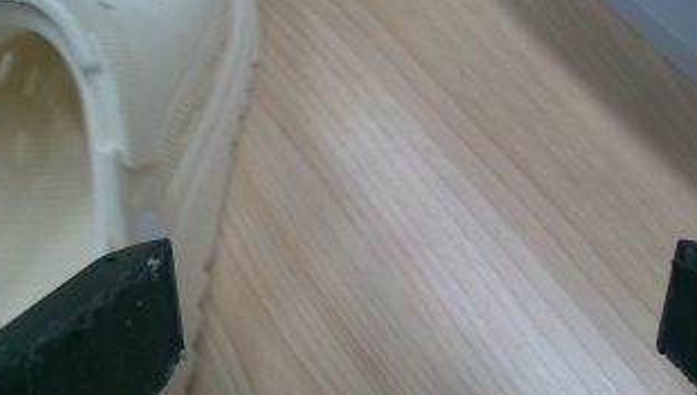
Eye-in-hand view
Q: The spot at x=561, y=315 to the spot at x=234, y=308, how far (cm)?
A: 13.1 cm
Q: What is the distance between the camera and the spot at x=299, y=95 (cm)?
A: 24.4 cm
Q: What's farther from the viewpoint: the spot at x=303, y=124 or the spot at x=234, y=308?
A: the spot at x=303, y=124
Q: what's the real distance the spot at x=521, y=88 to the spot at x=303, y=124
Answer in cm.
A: 10.5 cm
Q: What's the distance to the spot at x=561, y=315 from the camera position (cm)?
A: 18.4 cm
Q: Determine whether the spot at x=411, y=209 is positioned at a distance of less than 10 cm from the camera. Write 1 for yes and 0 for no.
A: 0
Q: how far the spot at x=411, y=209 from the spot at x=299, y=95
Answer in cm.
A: 8.2 cm
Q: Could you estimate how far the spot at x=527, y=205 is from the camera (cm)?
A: 20.6 cm
